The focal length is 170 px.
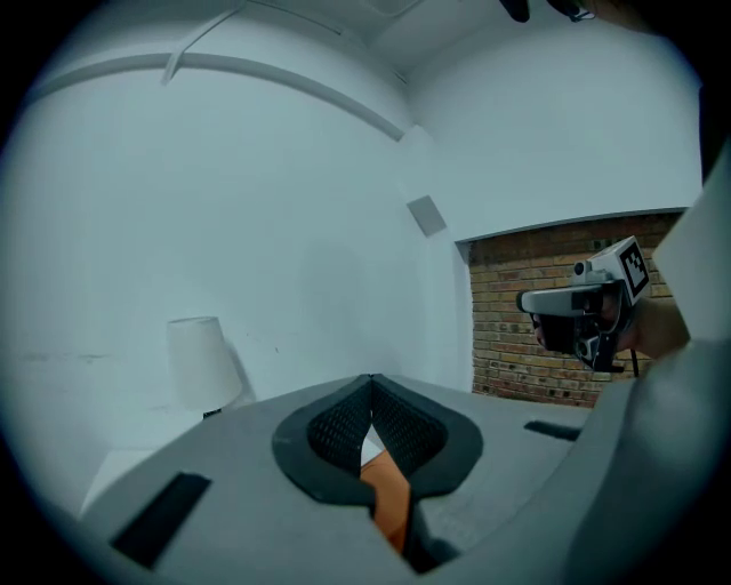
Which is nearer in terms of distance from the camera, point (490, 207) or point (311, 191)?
point (311, 191)

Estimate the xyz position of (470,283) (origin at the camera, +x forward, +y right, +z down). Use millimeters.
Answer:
(971, 646, -44)

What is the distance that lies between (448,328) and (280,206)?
966 mm

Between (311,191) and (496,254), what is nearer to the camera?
(311,191)

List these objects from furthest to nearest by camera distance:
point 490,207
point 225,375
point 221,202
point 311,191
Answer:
point 490,207 > point 311,191 > point 221,202 > point 225,375

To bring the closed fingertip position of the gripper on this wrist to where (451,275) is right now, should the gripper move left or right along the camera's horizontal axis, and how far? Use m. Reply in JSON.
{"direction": "right", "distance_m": 0.460}

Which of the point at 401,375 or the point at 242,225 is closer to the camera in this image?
the point at 242,225

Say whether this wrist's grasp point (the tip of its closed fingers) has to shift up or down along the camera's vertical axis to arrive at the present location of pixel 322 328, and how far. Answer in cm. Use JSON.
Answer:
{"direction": "down", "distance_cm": 7.3}

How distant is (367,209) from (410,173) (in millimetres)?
452

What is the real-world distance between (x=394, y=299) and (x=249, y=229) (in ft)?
2.065

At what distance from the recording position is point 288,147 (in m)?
0.488

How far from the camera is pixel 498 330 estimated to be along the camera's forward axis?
844 mm

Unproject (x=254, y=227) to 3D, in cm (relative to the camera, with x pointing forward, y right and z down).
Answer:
(43.7, -32.5, -18.5)

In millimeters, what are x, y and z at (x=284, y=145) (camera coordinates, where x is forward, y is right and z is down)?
(480, -290, -526)

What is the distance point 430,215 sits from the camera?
85.9 cm

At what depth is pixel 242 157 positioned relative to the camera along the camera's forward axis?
1.297ft

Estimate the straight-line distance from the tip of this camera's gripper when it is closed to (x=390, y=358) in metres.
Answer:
0.696

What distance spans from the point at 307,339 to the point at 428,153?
1.162 m

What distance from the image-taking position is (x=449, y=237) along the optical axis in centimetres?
87.5

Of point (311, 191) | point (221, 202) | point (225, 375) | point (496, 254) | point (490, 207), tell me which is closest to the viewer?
point (225, 375)

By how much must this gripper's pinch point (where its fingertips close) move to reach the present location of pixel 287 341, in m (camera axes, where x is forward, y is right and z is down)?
(0.377, -0.245, 0.099)

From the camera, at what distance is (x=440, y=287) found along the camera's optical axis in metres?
0.926

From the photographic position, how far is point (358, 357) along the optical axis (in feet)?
2.109

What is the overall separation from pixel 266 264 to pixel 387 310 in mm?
511

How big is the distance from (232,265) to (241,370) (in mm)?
293

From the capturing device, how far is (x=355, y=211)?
674 mm

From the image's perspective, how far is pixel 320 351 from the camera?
1.807ft
